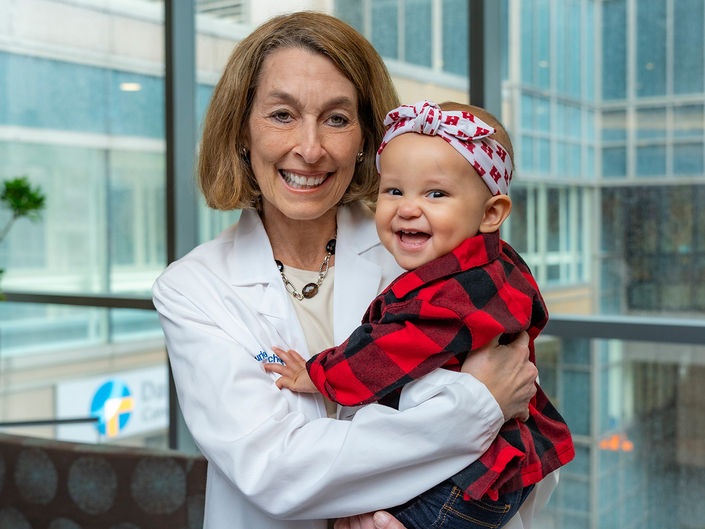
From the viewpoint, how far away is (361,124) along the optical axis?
1609mm

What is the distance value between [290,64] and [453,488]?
903 millimetres

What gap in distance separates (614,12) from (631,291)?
1.19 m

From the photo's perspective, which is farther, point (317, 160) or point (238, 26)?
point (238, 26)

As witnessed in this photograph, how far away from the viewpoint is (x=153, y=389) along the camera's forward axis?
184 inches

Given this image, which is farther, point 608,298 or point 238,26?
point 238,26

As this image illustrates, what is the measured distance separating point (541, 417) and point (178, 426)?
2900 mm

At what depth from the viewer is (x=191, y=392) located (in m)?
1.33

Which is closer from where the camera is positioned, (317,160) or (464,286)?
(464,286)

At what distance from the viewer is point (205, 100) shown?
413 centimetres

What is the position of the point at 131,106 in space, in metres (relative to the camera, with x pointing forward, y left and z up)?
(4.51, 1.42, 1.02)

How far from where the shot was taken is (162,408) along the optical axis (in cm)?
467

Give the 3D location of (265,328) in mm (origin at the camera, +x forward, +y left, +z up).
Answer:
(1478, 182, -135)

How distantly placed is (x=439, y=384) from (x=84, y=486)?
1527 mm

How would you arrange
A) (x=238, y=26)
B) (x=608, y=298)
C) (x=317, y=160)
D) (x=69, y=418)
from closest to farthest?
(x=317, y=160) < (x=608, y=298) < (x=238, y=26) < (x=69, y=418)

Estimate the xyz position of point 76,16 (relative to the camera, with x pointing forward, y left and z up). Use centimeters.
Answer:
(477, 188, 168)

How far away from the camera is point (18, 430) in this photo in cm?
496

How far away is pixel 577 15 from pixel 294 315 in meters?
2.25

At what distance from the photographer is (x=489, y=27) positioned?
294 centimetres

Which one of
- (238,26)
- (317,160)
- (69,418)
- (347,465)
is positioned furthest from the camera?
(69,418)

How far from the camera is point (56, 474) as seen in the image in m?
2.26

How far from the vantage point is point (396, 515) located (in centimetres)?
125

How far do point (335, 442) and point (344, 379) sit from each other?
4.6 inches
